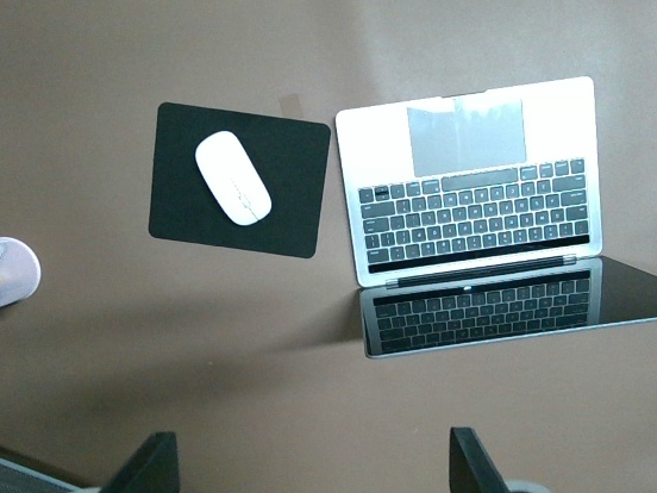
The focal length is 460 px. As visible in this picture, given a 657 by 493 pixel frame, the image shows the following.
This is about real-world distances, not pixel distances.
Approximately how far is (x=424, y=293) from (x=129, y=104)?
0.412m

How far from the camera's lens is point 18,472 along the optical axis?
0.576 m

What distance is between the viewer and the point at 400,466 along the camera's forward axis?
594 mm

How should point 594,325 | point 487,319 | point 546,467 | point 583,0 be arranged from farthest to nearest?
point 546,467 → point 583,0 → point 487,319 → point 594,325

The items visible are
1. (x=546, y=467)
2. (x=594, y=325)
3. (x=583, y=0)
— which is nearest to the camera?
(x=594, y=325)

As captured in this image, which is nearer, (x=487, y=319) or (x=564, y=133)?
(x=487, y=319)

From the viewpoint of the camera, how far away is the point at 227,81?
1.808 feet

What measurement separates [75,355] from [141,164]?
0.853ft

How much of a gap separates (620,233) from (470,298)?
23.3 cm

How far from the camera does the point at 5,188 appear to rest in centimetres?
57.5

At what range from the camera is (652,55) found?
526 millimetres

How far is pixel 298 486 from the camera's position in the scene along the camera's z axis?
60.3 cm

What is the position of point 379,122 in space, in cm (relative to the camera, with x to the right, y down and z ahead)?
(6.0, -14.5, 54.4)

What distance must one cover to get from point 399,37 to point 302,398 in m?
0.455

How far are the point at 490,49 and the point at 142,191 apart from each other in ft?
1.461

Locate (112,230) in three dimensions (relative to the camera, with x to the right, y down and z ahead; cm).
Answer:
(-26.5, -1.9, 57.6)

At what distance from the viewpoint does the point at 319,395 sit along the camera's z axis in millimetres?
588

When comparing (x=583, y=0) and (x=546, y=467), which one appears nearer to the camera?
(x=583, y=0)

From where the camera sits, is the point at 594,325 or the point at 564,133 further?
the point at 564,133

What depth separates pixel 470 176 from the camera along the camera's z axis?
0.547m

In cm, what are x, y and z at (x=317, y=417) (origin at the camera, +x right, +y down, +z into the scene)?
(-1.5, 22.2, 59.1)

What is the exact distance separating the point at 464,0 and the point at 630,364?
492mm

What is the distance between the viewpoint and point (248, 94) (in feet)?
1.810
